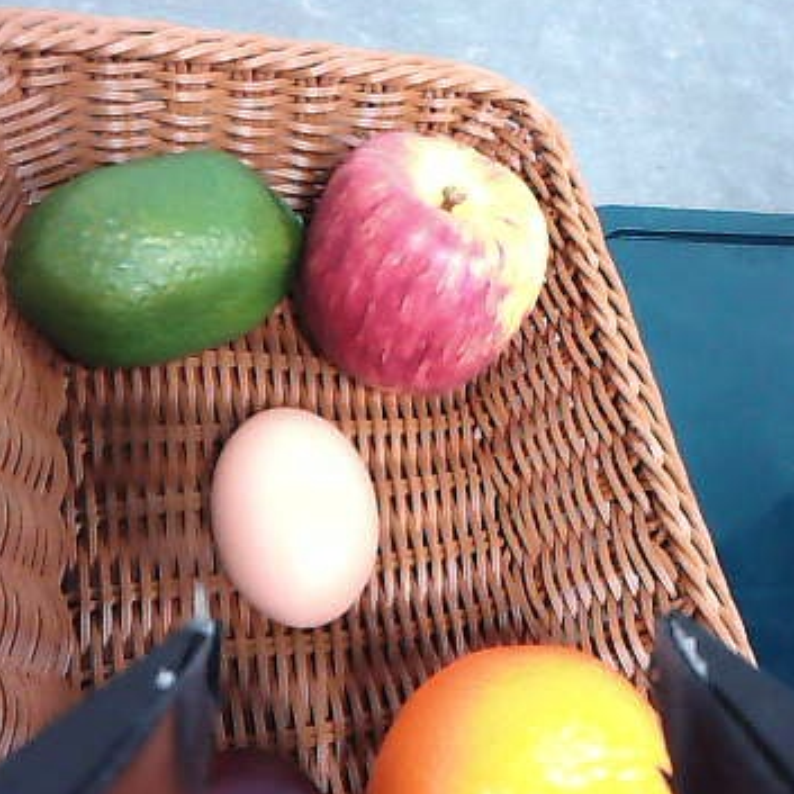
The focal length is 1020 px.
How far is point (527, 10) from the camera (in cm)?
47.1
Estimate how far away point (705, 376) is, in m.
0.398
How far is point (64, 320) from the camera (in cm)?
26.7
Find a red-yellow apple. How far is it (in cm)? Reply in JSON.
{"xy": [426, 246], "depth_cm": 27.6}
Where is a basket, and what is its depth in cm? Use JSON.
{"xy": [536, 498], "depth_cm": 31.6}
